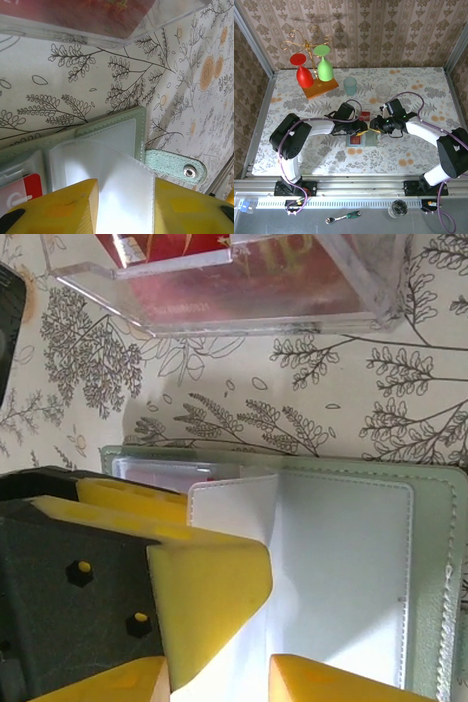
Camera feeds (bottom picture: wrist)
Prompt: In this picture, the open card holder near column 352, row 562 is left of the gripper or right?
Response: In this image, the open card holder near column 352, row 562 sits on the gripper's right.

Prompt: How far does the hand need to go straight ahead to be even with the open card holder near column 352, row 562? Roughly is fine.
Response: The gripper's remaining advance to be level with the open card holder near column 352, row 562 is 0.06 m.

